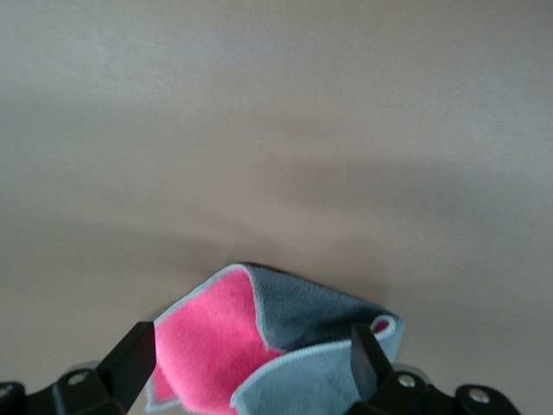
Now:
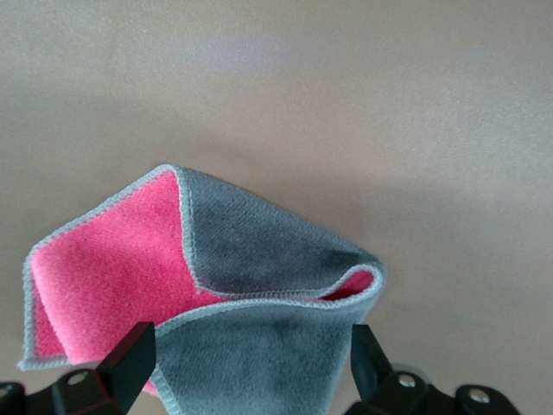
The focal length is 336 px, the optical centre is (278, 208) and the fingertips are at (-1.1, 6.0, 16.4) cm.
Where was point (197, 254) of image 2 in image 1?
[266, 326]
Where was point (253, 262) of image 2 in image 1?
[306, 326]
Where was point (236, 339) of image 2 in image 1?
[297, 384]
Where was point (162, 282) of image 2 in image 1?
[239, 344]
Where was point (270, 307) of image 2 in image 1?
[318, 355]
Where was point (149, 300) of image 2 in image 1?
[233, 359]
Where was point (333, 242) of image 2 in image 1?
[364, 308]
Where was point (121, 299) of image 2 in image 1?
[214, 361]
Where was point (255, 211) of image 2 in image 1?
[305, 293]
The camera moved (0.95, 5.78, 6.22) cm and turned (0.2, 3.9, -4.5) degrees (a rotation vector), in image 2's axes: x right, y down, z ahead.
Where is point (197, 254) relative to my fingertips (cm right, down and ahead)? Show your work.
In image 1: (266, 326)
Lens distortion: small
With the camera's turn undone = (266, 326) rotated by (-0.2, -3.9, 4.5) degrees = (234, 326)
Disparity in y = 326 - 254 = 72 px
Pixels from centre = 326 - 208 = 118 px
Depth = (focal length * move down - pixels from centre * move ahead) / disparity = (336 * 5.78 - 118 * 6.22) / 72 = (1942.08 - 733.96) / 72 = 1208.12 / 72 = 16.8 cm
Right of the camera = (x - centre x) * depth / focal length = (197 - 278) * 16.8 / 336 = -4.0 cm
Down from the camera = (y - centre y) * depth / focal length = (254 - 208) * 16.8 / 336 = 2.3 cm
Offset = (right, down, depth) - fingertips = (-4.0, 2.3, 16.8) - (-1.1, 6.0, 16.4) = (-2.9, -3.7, 0.4) cm
If I closed now, would that point be between the fingertips? no
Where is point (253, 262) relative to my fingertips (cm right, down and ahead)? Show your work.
In image 1: (306, 326)
Lens distortion: small
With the camera's turn undone = (306, 326) rotated by (-0.2, -3.9, 4.5) degrees = (274, 328)
Disparity in y = 328 - 262 = 66 px
Pixels from centre = 328 - 208 = 120 px
Depth = (focal length * move down - pixels from centre * move ahead) / disparity = (336 * 5.78 - 120 * 6.22) / 66 = (1942.08 - 746.4) / 66 = 1195.68 / 66 = 18.1 cm
Right of the camera = (x - centre x) * depth / focal length = (253 - 278) * 18.1 / 336 = -1.3 cm
Down from the camera = (y - centre y) * depth / focal length = (262 - 208) * 18.1 / 336 = 2.9 cm
Offset = (right, down, depth) - fingertips = (-1.3, 2.9, 18.1) - (-1.1, 6.0, 16.4) = (-0.2, -3.1, 1.7) cm
If I closed now, would that point be between the fingertips? no
